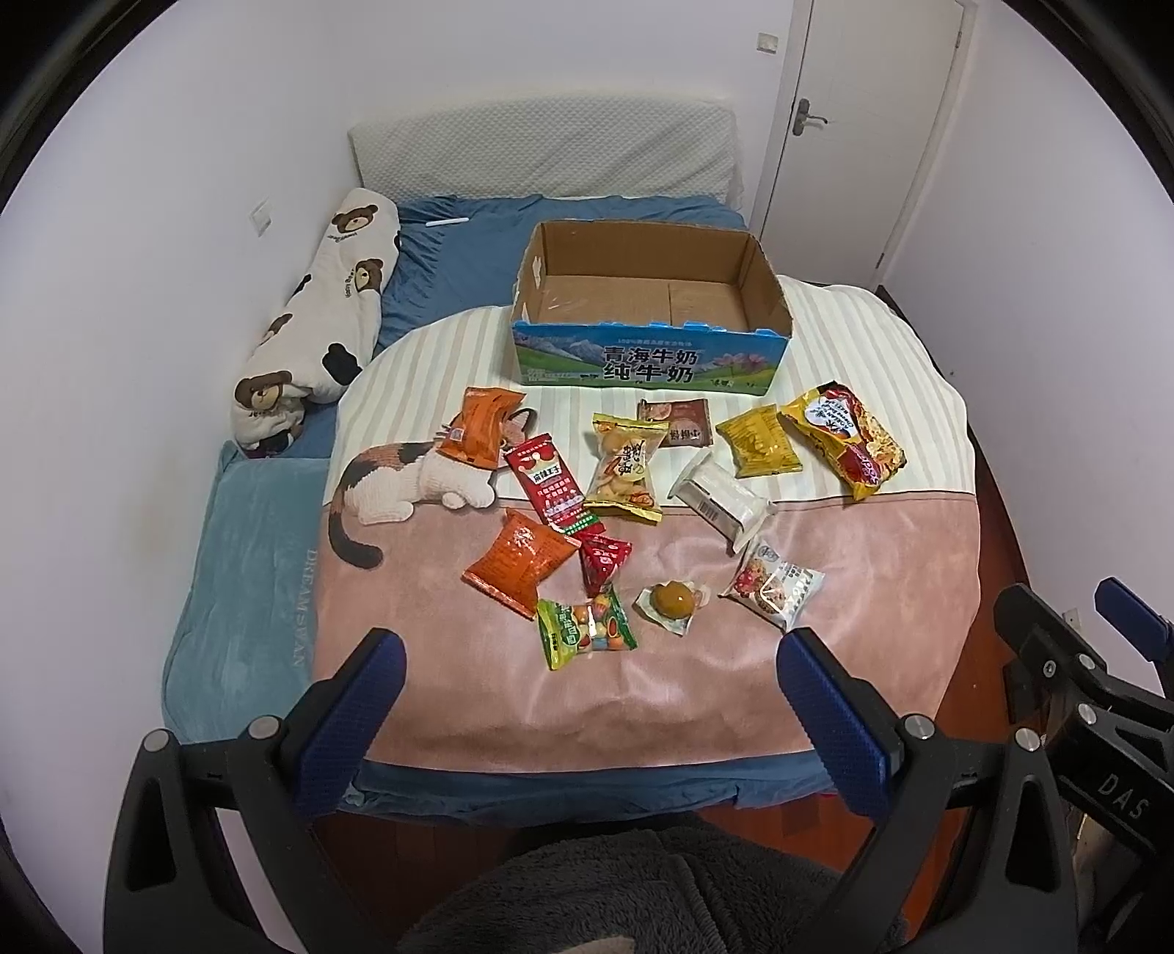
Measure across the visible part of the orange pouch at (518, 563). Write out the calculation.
Real span ~ 9.1 cm
Edges: (496, 599), (543, 525)
Apparent span = sqrt((543 - 496)**2 + (599 - 525)**2) = 88 px
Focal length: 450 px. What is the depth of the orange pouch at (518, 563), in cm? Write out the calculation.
Distance = focal length * real span / apparent span = 450 * 9.1 / 88 = 46.5 cm
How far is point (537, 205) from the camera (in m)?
1.44
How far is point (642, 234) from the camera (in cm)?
59.4
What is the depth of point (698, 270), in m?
0.64
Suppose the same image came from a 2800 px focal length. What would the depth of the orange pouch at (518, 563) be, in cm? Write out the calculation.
Distance = focal length * real span / apparent span = 2800 * 9.1 / 88 = 289.5 cm
